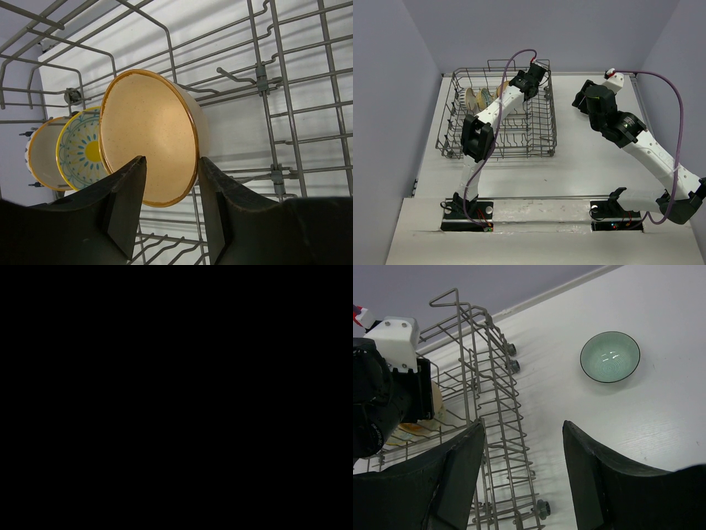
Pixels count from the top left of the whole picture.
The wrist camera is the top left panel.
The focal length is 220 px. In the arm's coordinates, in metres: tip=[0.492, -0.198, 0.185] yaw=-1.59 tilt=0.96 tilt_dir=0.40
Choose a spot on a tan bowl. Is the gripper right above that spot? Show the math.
Tan bowl: pixel (145, 132)
Going straight down, the gripper lands at: (233, 143)
Gap right in the image ≈ -0.058 m
Gap up in the image ≈ 0.017 m
Image right, in the arm's axes = (cos(yaw), sin(yaw)) = (cos(-1.59), sin(-1.59)) = (-0.019, -1.000)
Image up, in the arm's axes = (-sin(yaw), cos(yaw)) = (1.000, -0.019)
Move = gap right × image right + gap up × image up = -0.058 × (-0.019, -1.000) + 0.017 × (1.000, -0.019) = (0.018, 0.058) m
New position = tip + move = (0.492, -0.198) + (0.018, 0.058) = (0.510, -0.140) m
Distance to move = √(0.018² + 0.058²) = 0.061 m
Lined up (within 0.02 m)? 0.061 ≥ 0.02, so no
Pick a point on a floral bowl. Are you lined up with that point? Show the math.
Floral bowl: pixel (83, 148)
Going straight down, the gripper lands at: (233, 143)
Gap right in the image ≈ -0.191 m
Gap up in the image ≈ -0.009 m
Image right, in the arm's axes = (cos(yaw), sin(yaw)) = (cos(-1.59), sin(-1.59)) = (-0.019, -1.000)
Image up, in the arm's axes = (-sin(yaw), cos(yaw)) = (1.000, -0.019)
Move = gap right × image right + gap up × image up = -0.191 × (-0.019, -1.000) + (-0.009) × (1.000, -0.019) = (-0.005, 0.191) m
New position = tip + move = (0.492, -0.198) + (-0.005, 0.191) = (0.487, -0.007) m
Distance to move = √((-0.005)² + 0.191²) = 0.191 m
Lined up (within 0.02 m)? 0.191 ≥ 0.02, so no
